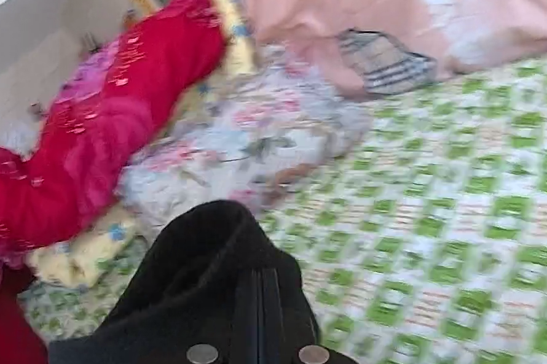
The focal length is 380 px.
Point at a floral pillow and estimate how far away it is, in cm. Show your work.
Position in the image: (284, 121)
Opposite edges: (144, 233), (327, 83)
Span in the image = sqrt((327 - 144)^2 + (233 - 83)^2) = 237 px
Real span: about 43.3 cm
Distance from the camera = focal length * real span / span in the image = 380 * 43.3 / 237 = 69.4 cm
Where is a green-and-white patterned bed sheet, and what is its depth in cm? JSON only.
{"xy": [533, 236], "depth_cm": 24.4}
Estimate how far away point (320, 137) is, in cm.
60.7
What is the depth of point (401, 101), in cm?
51.8
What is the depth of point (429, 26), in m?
0.412
